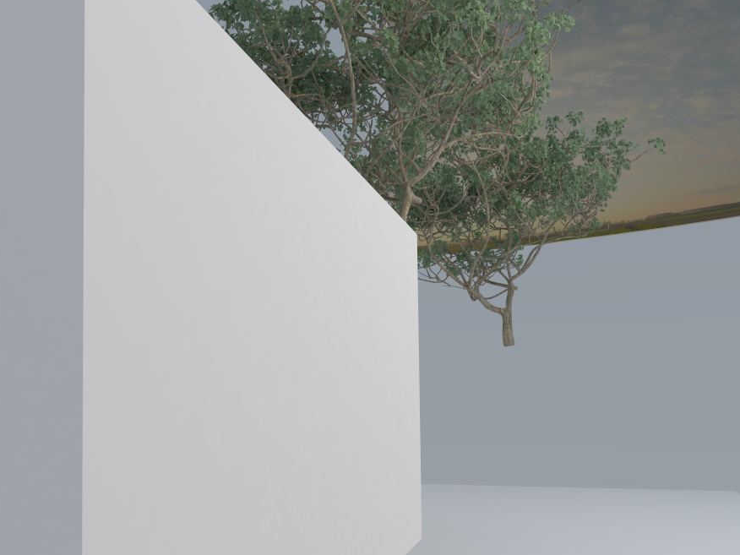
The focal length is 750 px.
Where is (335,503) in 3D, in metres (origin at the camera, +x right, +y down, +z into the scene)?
(-0.17, 1.10, 3.54)

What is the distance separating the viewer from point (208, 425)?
2.31m

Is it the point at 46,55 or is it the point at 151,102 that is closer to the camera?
the point at 46,55

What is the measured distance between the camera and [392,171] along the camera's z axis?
28.5ft

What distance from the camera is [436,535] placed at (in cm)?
892

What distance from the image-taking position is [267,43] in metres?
7.07

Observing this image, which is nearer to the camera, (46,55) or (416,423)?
(46,55)

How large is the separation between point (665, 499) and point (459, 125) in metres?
7.03

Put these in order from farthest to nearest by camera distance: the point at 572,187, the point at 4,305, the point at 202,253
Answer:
the point at 572,187 > the point at 202,253 > the point at 4,305

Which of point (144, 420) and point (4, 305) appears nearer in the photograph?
point (4, 305)

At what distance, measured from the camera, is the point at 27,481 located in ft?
5.65

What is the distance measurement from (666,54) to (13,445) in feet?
61.9

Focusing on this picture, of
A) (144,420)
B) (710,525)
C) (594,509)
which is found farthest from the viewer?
(594,509)

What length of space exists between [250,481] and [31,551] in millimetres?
980

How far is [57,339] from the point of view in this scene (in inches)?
69.0

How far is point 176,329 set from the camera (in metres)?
2.16

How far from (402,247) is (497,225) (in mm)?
14741

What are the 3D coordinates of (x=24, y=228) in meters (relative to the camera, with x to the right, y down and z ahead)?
(-0.84, -0.12, 1.82)

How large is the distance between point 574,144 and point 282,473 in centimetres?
1064

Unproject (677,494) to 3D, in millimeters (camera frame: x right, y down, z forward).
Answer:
(5204, 3664, 12452)

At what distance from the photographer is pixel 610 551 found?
26.3 feet

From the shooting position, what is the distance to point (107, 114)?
192cm

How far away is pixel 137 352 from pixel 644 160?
17785mm
